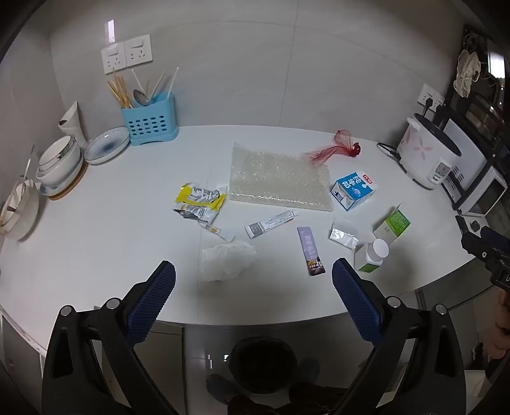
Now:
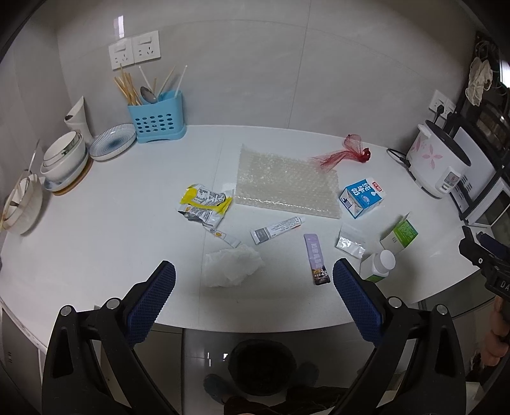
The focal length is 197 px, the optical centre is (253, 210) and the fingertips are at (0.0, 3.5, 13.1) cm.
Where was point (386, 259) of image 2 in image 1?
[379, 248]
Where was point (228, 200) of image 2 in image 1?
[222, 197]
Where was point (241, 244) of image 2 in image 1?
[236, 238]
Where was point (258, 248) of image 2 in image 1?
[253, 242]
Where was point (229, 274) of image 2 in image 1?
[226, 268]
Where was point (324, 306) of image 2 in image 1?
[320, 296]
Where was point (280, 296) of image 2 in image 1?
[276, 288]
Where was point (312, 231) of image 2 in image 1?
[305, 224]
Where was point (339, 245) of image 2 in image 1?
[332, 236]
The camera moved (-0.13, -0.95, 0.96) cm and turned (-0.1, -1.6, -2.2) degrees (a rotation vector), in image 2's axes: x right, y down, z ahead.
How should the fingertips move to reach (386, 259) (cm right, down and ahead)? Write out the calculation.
Same point in image 1: (379, 248)
Lens distortion: too large to triangulate
Estimated depth ≈ 26.3 cm
Right of the camera ≈ 21.9 cm
Down from the camera ≈ 8.2 cm
From the fingertips = (right, down, depth) − fingertips = (21.9, 8.2, 26.3) − (0.0, 3.5, 13.1) = (21.9, 4.7, 13.2) cm
Would closing now pinch that exact spot? no
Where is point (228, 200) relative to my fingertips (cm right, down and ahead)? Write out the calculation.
Same point in image 1: (222, 197)
Lens distortion: small
With the camera's turn undone = (222, 197) rotated by (0.1, 1.6, 2.2) degrees = (228, 196)
Parallax in y = 196 − 200 = -4 px, too small to triangulate
Estimated depth ≈ 36.9 cm
Right of the camera ≈ -4.6 cm
Down from the camera ≈ -1.7 cm
From the fingertips = (right, down, depth) − fingertips = (-4.6, -1.7, 36.9) − (0.0, 3.5, 13.1) = (-4.6, -5.2, 23.8) cm
Would closing now pinch that exact spot? no
